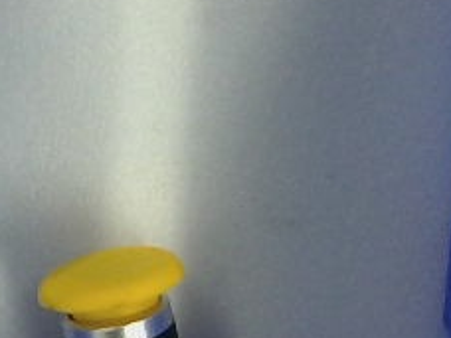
End to end, the yellow-capped button spans about 1.5 in.
Judging by eye, the yellow-capped button is 9.2 in from the camera.
